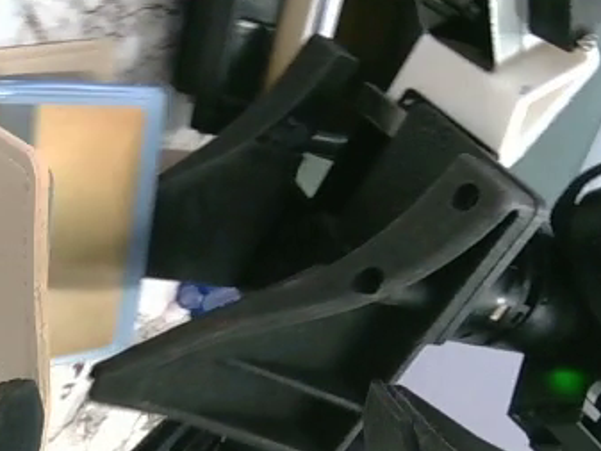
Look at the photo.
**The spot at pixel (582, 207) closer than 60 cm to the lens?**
yes

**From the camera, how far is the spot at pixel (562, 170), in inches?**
~19.2 in

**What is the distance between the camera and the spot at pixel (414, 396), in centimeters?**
~13.2 cm

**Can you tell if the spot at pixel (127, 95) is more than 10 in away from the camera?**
no

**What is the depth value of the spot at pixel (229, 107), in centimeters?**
~28.4 cm

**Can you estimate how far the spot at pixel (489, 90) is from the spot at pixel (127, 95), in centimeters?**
~10.6 cm

